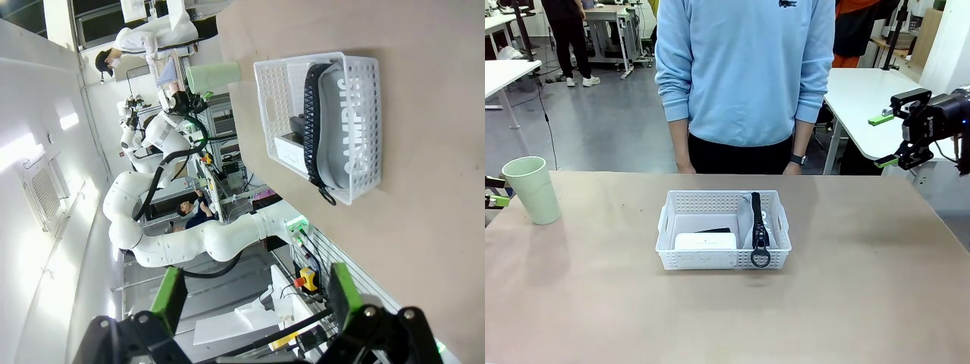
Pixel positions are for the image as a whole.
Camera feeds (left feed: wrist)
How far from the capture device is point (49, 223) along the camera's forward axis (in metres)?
2.332

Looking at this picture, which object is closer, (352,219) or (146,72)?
(352,219)

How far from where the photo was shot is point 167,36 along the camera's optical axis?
1.741 meters

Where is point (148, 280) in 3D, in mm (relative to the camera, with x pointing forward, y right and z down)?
(3858, -1439, 1417)

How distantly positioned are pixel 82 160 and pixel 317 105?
4.544m

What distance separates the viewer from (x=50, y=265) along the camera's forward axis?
214.9cm

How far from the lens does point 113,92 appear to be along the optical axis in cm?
499.3

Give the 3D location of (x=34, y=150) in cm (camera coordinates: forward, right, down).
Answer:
(236.6, -227.4, -41.3)

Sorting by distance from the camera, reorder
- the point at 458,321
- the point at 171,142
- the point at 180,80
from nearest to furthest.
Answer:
the point at 458,321 < the point at 171,142 < the point at 180,80

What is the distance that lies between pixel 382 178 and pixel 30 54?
377.1 centimetres

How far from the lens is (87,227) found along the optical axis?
11.420ft

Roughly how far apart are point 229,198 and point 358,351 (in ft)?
8.308

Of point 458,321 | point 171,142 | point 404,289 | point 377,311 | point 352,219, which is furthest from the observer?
point 171,142

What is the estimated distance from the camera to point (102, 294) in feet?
10.597

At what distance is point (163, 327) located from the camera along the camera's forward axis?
0.088 m

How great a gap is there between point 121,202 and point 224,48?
0.659m

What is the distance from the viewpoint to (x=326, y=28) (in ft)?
1.283

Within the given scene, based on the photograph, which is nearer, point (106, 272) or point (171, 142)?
point (171, 142)

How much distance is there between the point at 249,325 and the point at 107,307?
3073 mm

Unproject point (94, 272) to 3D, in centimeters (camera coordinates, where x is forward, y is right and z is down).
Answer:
(324.4, -203.6, 116.5)

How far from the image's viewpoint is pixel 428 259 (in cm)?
33.2

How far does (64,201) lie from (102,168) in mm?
2380

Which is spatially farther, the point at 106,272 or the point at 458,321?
the point at 106,272
